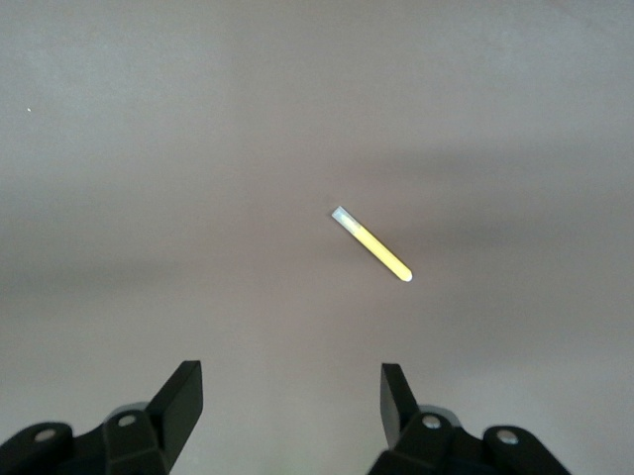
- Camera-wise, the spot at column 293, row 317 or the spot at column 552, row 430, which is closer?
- The spot at column 293, row 317
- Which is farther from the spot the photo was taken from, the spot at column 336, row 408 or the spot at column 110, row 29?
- The spot at column 336, row 408
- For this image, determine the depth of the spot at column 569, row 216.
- Approx. 19.1 inches
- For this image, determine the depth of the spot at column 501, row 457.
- Approx. 3.7 inches
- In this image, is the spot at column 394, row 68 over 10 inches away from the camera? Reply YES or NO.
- YES
